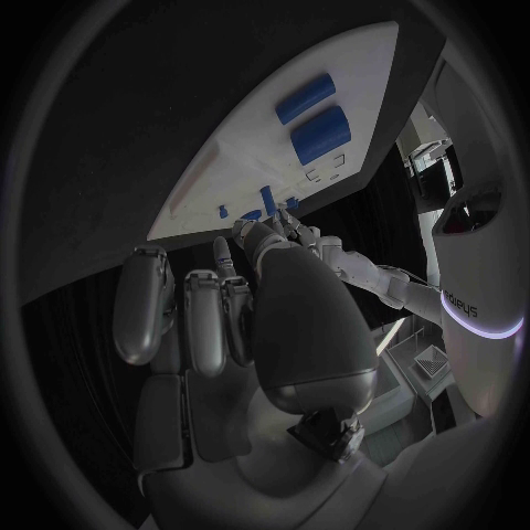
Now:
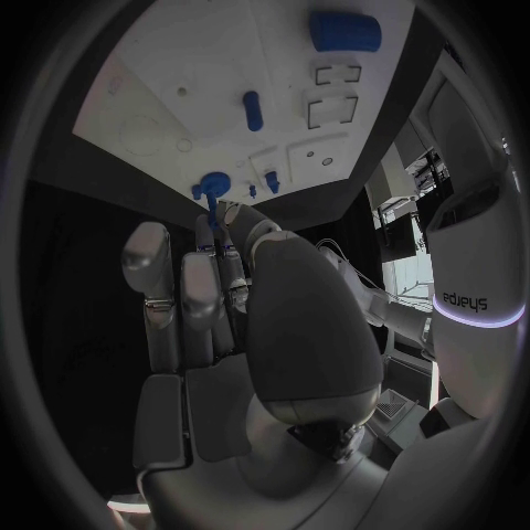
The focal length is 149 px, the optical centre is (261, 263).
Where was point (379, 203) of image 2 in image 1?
[409, 151]
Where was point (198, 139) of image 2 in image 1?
[235, 211]
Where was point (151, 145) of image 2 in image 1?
[204, 222]
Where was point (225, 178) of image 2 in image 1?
[257, 213]
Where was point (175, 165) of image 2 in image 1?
[221, 221]
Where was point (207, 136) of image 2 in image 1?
[240, 208]
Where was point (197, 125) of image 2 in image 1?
[233, 209]
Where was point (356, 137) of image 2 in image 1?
[356, 155]
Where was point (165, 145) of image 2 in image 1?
[213, 218]
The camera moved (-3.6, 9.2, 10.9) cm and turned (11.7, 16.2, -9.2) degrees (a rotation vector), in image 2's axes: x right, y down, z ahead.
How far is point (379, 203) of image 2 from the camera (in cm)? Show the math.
In image 1: (409, 151)
Lens distortion: too large to triangulate
Estimated depth ~ 126.4 cm
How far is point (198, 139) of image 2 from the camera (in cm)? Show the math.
In image 1: (235, 211)
Lens distortion: too large to triangulate
Estimated depth ~ 16.1 cm
